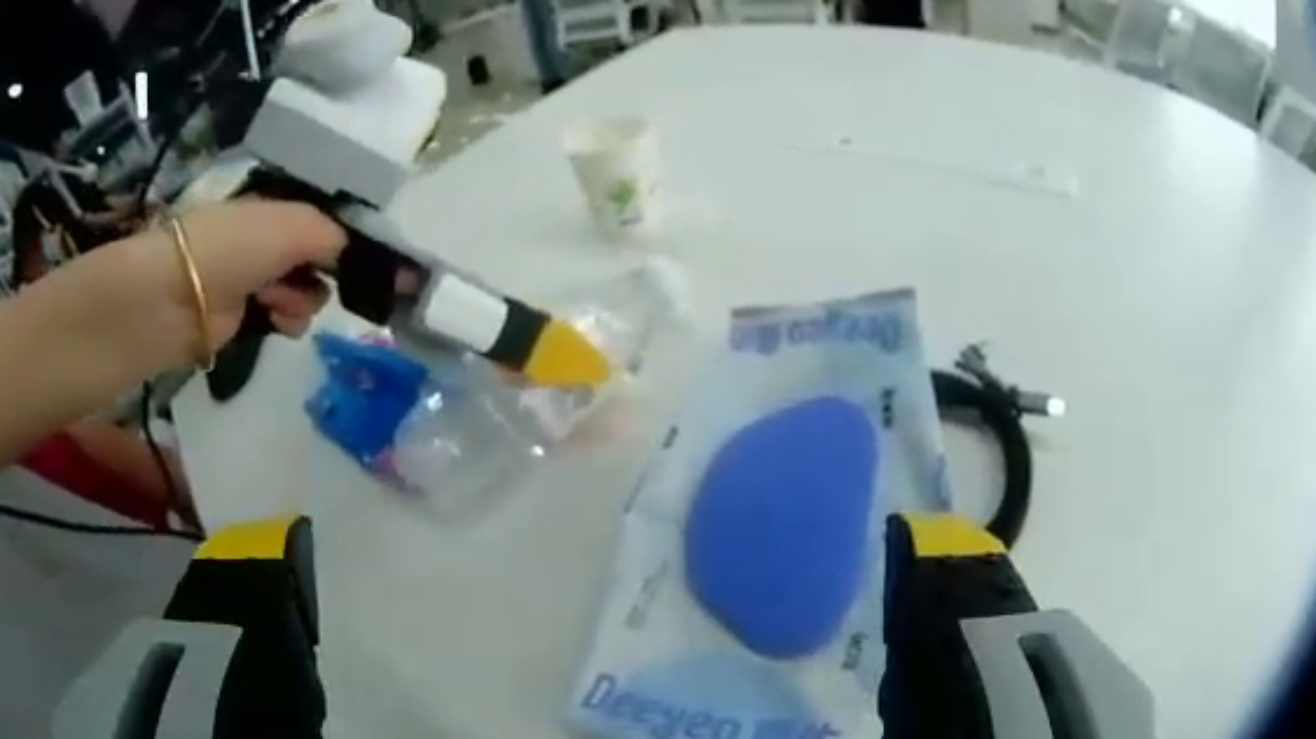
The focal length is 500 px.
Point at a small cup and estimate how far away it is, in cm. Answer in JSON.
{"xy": [613, 150], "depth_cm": 33.0}
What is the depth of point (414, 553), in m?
0.22
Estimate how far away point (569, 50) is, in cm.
282.3
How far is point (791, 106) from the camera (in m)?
0.51
